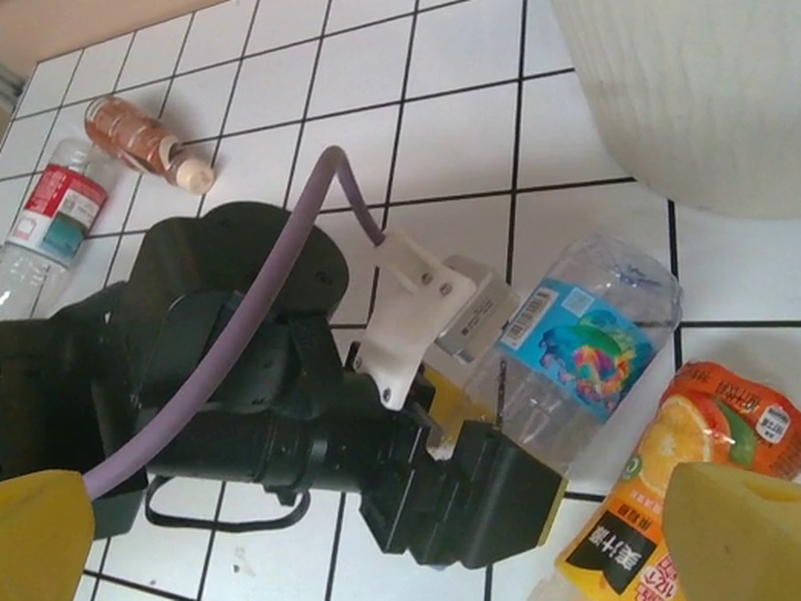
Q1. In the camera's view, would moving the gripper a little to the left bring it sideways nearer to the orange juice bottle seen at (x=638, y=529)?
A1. No

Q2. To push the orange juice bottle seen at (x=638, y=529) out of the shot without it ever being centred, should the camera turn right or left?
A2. Left

